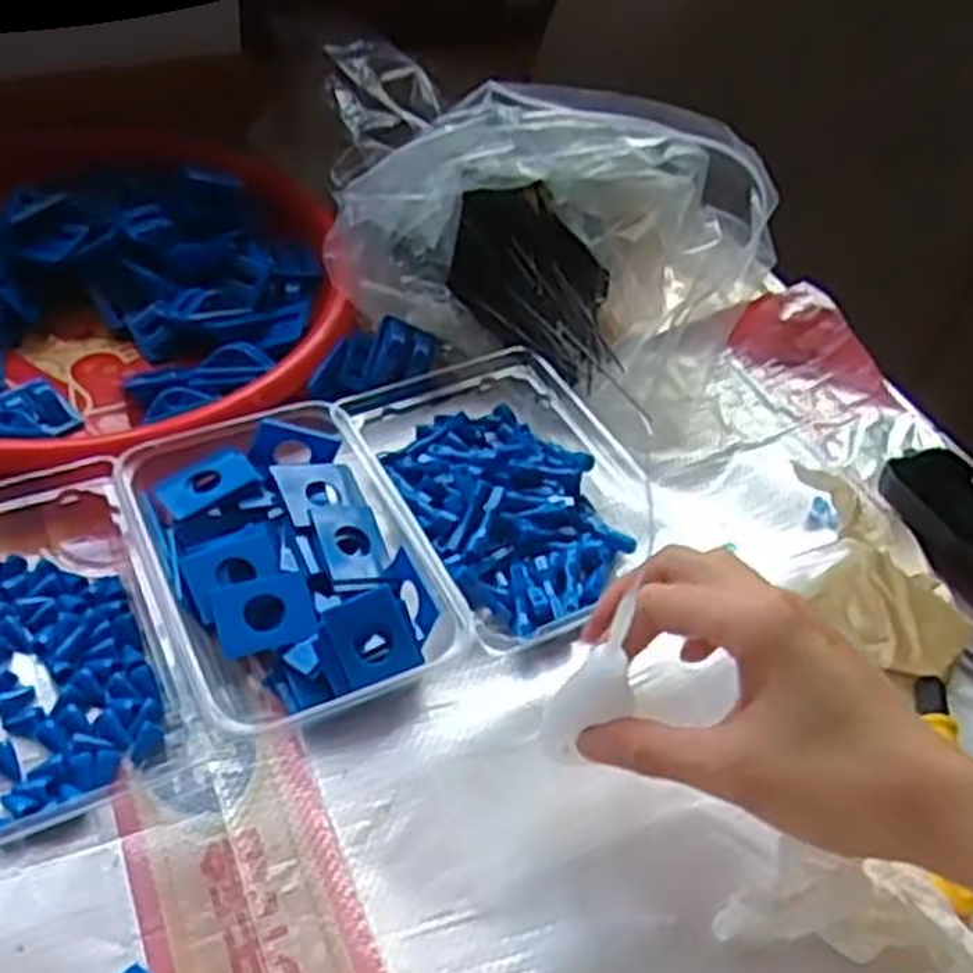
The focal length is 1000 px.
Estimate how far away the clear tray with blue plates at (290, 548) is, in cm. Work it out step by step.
Endpoints: (231, 421), (349, 709)
Actual span: about 13.9 cm
Span in the image = sqrt((349 - 231)^2 + (709 - 421)^2) = 311 px
Distance = focal length * actual span / span in the image = 1000 * 13.9 / 311 = 44.7 cm
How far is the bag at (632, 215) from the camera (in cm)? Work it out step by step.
Endpoints: (329, 91), (774, 259)
Actual span: about 27.4 cm
Span in the image = sqrt((774 - 329)^2 + (259 - 91)^2) = 476 px
Distance = focal length * actual span / span in the image = 1000 * 27.4 / 476 = 57.6 cm
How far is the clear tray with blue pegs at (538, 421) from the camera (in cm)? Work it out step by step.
Endpoints: (427, 373), (578, 627)
Actual span: about 14.8 cm
Span in the image = sqrt((578 - 427)^2 + (627 - 373)^2) = 295 px
Distance = focal length * actual span / span in the image = 1000 * 14.8 / 295 = 50.2 cm
